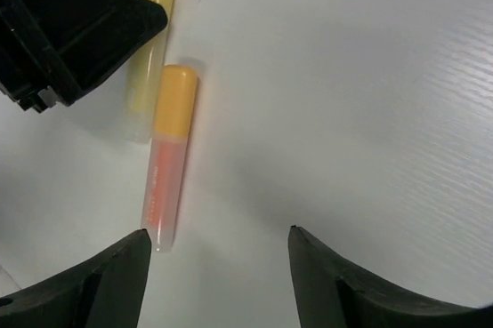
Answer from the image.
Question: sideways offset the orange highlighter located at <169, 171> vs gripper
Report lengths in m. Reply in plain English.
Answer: Close to 0.032 metres to the left.

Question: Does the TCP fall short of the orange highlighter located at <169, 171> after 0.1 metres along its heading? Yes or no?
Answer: no

